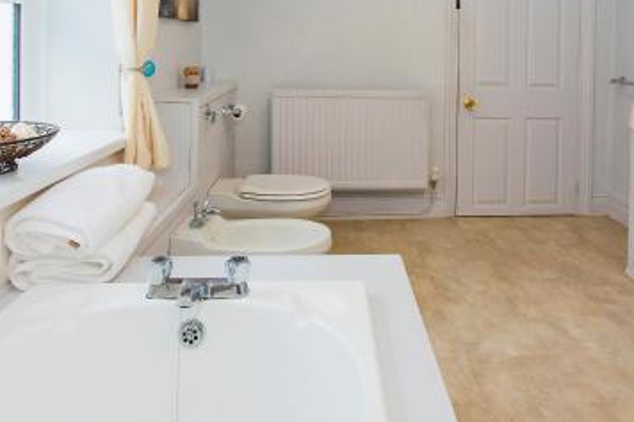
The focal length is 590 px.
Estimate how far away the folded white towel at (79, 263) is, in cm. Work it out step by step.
Edge pixels: (7, 273), (155, 217)
True size ≈ 35.5 cm
Apparent size = √((155 − 7)² + (273 − 217)²) = 158 px
Depth = focal length × true size ÷ apparent size = 590 × 35.5 ÷ 158 = 132.6 cm
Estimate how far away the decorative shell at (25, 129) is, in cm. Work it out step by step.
Edge pixels: (10, 130), (36, 130)
True size ≈ 6.6 cm
Apparent size = 36 − 10 = 26 px
Depth = focal length × true size ÷ apparent size = 590 × 6.6 ÷ 26 = 149.8 cm
